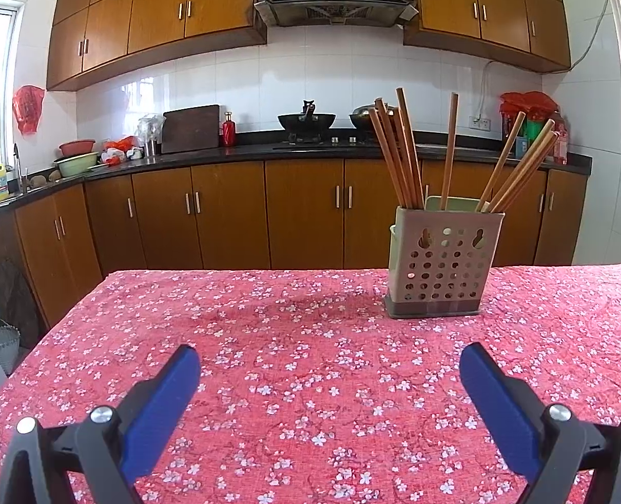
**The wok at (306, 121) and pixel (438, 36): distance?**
99 cm

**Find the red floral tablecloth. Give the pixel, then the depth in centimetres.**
(313, 352), 33 cm

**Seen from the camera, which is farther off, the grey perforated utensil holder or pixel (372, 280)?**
pixel (372, 280)

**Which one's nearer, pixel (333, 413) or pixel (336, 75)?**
pixel (333, 413)

